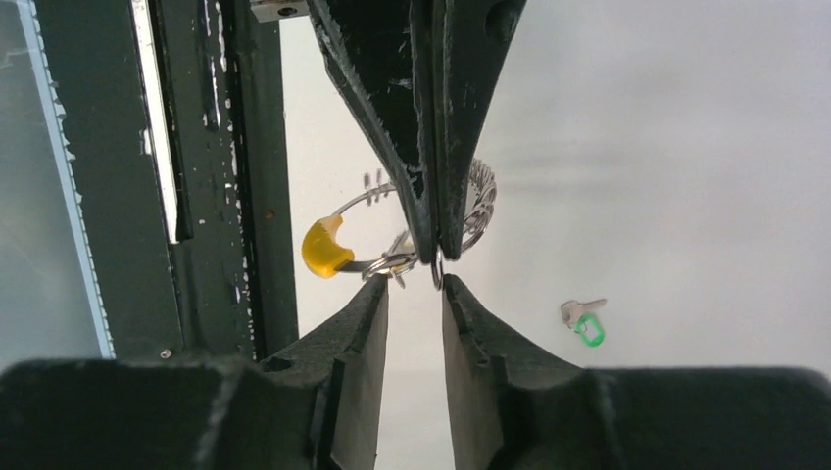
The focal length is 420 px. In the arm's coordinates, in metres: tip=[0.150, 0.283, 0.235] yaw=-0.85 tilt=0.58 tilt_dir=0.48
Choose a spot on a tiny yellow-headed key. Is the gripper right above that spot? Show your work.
Tiny yellow-headed key: pixel (327, 255)
Going straight down, the gripper lands at: (374, 171)
Offset right in the picture ≈ -0.031 m
Offset up in the picture ≈ -0.001 m
Picture right, in the arm's axes = (cos(yaw), sin(yaw)) = (cos(-0.85), sin(-0.85)) = (0.660, -0.751)
Picture up, in the arm's axes = (-sin(yaw), cos(yaw)) = (0.751, 0.660)
Move = offset right × picture right + offset up × picture up = -0.031 × (0.660, -0.751) + (-0.001) × (0.751, 0.660) = (-0.021, 0.023) m
Target = tip + move = (0.150, 0.283) + (-0.021, 0.023) = (0.129, 0.306) m
Distance to move = √((-0.021)² + 0.023²) = 0.031 m
Lined up (within 0.02 m)? 0.031 ≥ 0.02, so no
